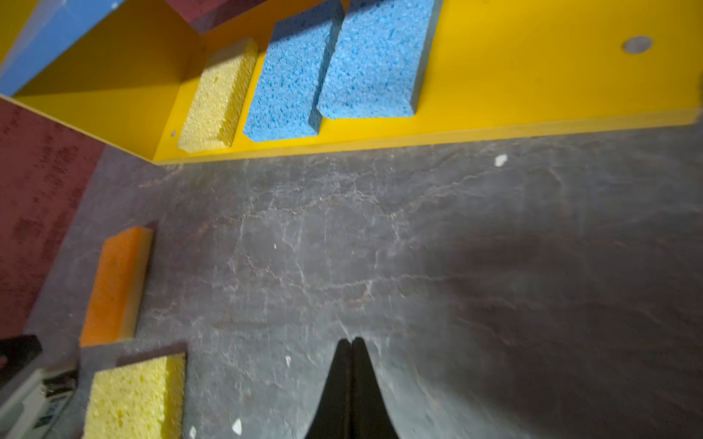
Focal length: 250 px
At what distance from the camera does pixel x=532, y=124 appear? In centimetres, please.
13.1

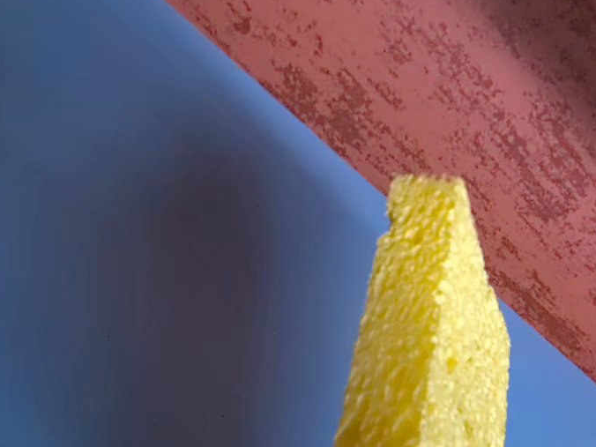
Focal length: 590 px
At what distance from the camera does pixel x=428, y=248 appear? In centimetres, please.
12.0

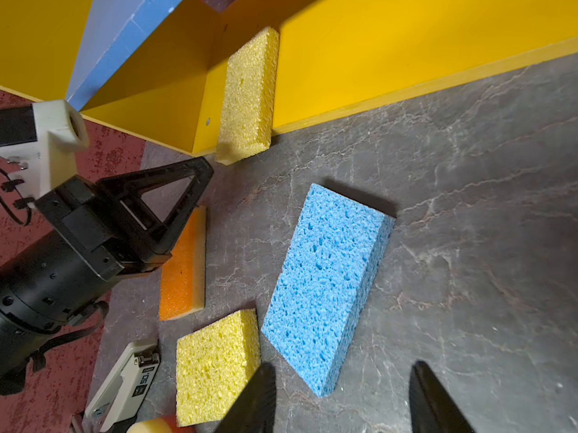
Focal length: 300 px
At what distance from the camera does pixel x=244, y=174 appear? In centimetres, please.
34.6

